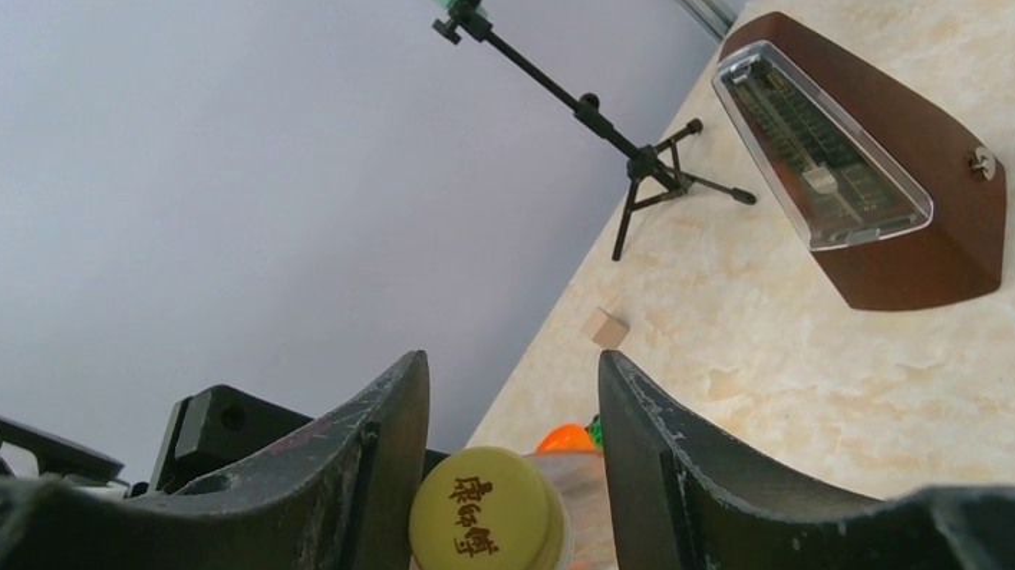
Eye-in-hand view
**Imagine looking back at the camera from the far side of the scene. Would the yellow cap at pixel (487, 519) be on your left or right compared to the brown wooden metronome?**
right

**Measuring sideways from the brown wooden metronome, which edge of the frame, right or left, could a ruler reach in the shortest distance?**
right

**A time-of-flight sensor at the camera times light round trips. Which gives the shorter round trip: the brown wooden metronome or the yellow cap at pixel (487, 519)?**
the yellow cap

**If pixel size alone were used to judge real size, would that method underestimate or overestimate the brown wooden metronome relative to the yellow cap at pixel (487, 519)?**
underestimate

